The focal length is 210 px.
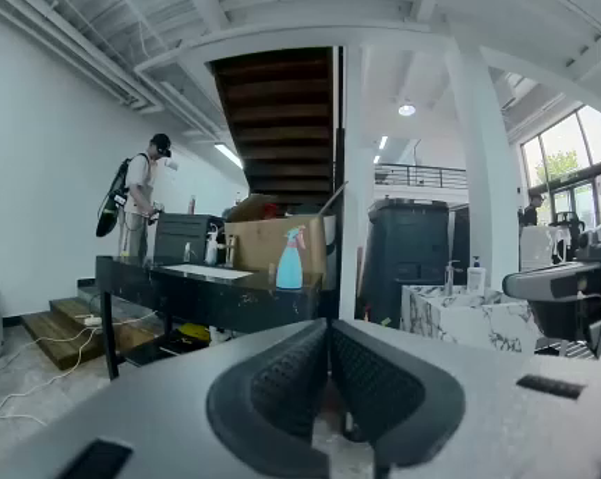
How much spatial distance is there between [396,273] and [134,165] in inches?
92.00

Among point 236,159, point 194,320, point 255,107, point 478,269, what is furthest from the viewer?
point 236,159

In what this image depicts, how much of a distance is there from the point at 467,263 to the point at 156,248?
230.2cm

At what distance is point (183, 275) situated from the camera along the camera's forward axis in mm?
707

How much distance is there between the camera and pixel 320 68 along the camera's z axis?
1.657 metres

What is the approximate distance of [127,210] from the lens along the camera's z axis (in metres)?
1.645

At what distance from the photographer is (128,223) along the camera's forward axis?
5.437 ft

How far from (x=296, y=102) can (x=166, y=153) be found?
1.439 m

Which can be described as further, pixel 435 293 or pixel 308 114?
pixel 308 114

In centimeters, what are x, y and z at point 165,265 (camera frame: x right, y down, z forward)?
(-62.3, 12.6, 90.1)

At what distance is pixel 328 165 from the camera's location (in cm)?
262.7

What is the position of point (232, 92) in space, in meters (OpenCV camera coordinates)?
(-0.786, -1.591, 1.965)

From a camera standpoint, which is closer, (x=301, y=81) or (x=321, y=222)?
(x=321, y=222)

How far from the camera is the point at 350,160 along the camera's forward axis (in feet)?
4.209

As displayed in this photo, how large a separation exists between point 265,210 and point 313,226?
598mm

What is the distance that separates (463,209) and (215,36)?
2.462 metres

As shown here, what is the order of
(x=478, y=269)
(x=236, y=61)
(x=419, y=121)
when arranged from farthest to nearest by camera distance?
(x=419, y=121), (x=236, y=61), (x=478, y=269)

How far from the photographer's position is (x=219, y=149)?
3.519 metres

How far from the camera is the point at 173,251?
4.843 feet

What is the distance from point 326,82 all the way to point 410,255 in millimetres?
1834

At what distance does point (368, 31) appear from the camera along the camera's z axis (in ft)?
3.662

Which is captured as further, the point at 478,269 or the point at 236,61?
the point at 236,61

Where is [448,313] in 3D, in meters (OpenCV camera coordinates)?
(0.453, 0.243, 0.551)
